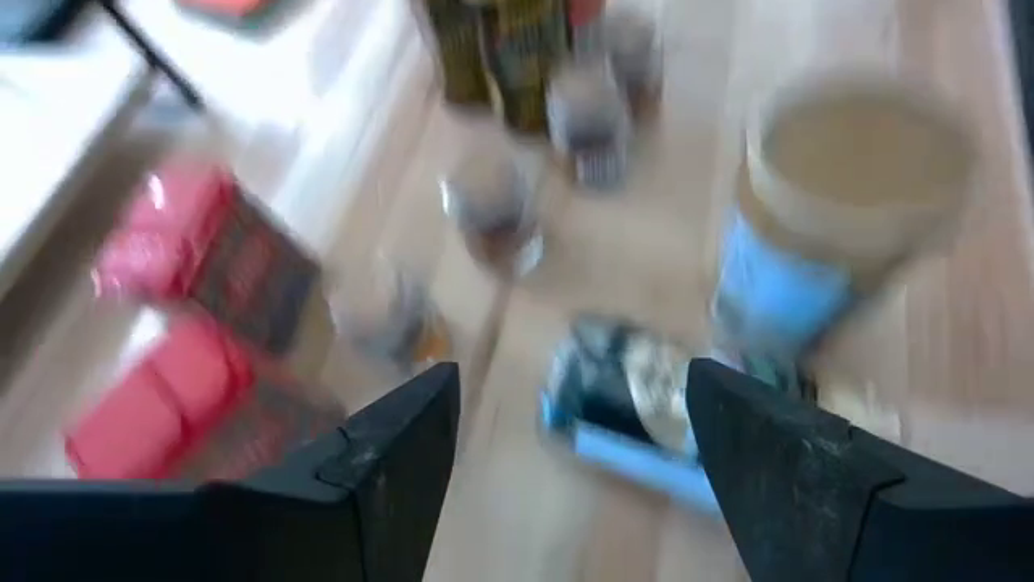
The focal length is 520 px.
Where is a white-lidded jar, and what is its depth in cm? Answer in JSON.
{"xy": [860, 164], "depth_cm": 14.2}
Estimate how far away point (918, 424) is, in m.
0.207
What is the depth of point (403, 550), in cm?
7.3
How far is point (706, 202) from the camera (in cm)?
27.1
